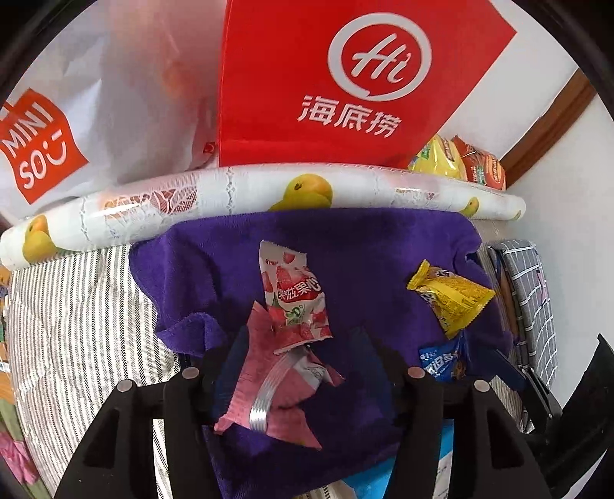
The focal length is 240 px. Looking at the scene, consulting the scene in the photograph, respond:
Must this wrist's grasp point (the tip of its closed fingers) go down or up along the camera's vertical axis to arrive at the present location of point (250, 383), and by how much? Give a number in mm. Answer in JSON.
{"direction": "down", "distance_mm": 29}

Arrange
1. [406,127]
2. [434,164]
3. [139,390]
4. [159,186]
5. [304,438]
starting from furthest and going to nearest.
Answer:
1. [434,164]
2. [406,127]
3. [159,186]
4. [304,438]
5. [139,390]

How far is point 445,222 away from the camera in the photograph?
0.806ft

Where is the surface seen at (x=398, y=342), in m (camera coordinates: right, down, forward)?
(0.089, 0.071, 0.200)

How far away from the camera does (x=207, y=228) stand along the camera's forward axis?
0.531 feet

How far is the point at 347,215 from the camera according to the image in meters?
0.201

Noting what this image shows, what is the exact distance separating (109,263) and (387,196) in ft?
0.869

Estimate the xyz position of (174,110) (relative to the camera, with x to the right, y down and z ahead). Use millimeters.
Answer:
(-102, -124, 136)

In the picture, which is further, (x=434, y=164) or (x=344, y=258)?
(x=434, y=164)

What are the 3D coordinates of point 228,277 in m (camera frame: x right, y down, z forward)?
(-0.059, 0.009, 0.180)

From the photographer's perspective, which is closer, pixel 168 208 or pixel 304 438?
pixel 304 438

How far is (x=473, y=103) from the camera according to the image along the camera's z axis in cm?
26.8

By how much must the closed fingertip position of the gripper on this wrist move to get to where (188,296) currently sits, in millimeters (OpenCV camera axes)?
(-77, -15, 14)

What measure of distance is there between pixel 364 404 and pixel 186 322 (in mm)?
155

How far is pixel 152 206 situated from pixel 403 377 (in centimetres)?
17.7

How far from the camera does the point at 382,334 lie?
19.9cm

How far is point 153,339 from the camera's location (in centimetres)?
15.2

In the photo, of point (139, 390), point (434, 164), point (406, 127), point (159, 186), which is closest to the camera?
point (139, 390)

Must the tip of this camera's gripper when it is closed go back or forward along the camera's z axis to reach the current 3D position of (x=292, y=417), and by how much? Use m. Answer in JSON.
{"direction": "back", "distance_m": 0.020}

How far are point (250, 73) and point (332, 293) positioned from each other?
18.8 cm

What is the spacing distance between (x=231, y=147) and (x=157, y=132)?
0.070 metres

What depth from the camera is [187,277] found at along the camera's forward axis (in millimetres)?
149

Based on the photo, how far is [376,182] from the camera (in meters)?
0.194

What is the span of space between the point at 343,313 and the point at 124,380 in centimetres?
16.9

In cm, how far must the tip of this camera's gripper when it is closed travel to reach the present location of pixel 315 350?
5.9

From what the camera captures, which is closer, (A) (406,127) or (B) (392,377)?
(B) (392,377)

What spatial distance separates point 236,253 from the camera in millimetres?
180
